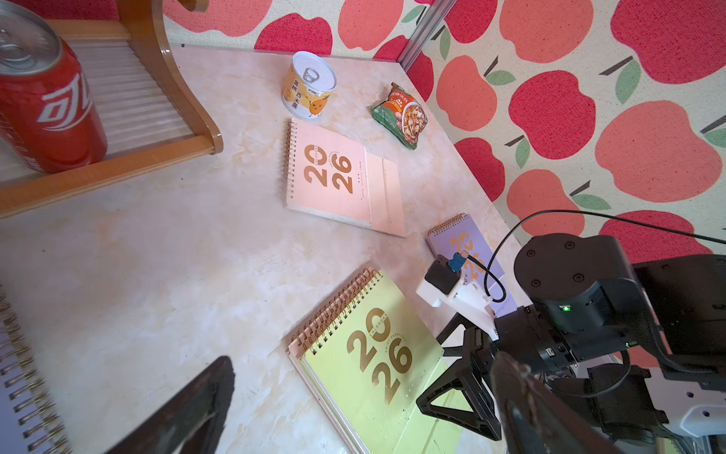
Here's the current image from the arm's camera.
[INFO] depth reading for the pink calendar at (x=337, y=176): 0.399 m
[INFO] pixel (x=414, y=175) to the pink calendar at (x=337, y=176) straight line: 0.198 m
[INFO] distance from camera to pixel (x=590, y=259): 0.179 m
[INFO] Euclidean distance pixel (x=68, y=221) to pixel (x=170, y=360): 0.148 m
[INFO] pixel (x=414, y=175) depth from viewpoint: 0.526 m
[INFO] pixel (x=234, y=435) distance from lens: 0.224 m
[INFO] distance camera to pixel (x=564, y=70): 0.531 m
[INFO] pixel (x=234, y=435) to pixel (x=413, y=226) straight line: 0.358 m
